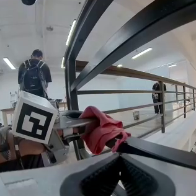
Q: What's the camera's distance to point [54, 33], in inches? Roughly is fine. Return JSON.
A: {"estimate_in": 128}
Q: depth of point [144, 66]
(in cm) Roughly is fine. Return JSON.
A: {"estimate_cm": 489}
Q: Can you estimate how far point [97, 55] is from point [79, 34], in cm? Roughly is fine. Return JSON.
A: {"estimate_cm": 20}
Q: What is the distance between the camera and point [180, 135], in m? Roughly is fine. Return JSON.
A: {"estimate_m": 0.98}
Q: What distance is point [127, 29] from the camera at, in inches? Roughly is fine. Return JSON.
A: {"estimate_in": 4}
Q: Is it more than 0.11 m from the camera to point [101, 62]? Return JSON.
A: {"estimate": true}
